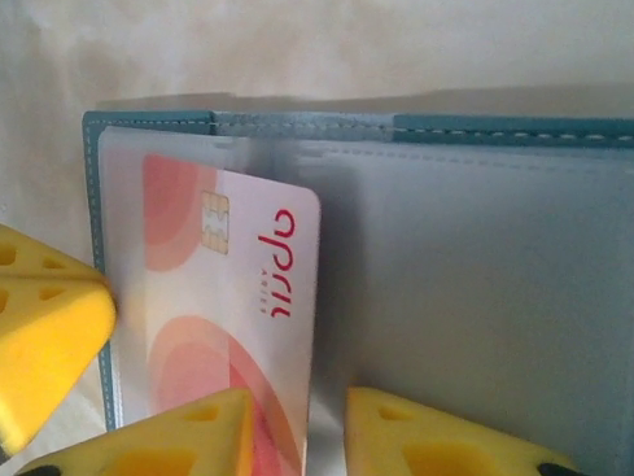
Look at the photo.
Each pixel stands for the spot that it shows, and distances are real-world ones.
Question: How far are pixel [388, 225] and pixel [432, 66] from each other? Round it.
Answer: 1 inch

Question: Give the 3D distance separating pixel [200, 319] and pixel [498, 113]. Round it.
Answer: 3 inches

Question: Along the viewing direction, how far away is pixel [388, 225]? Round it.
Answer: 3 inches

